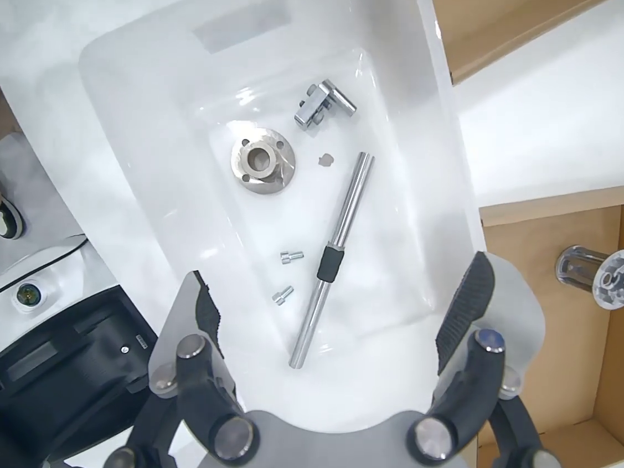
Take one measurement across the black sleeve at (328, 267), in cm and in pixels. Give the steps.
Physical size ≈ 3.7 cm
Edge pixels: (324, 281), (336, 246)
Size in pixels = √((336 - 324)² + (281 - 246)²) = 37 px
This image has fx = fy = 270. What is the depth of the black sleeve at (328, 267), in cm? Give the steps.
Distance = focal length × physical size / size in pixels = 270 × 3.7 / 37 = 27.0 cm
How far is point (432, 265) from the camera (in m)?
0.27
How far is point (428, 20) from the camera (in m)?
0.14
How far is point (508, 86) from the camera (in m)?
0.24
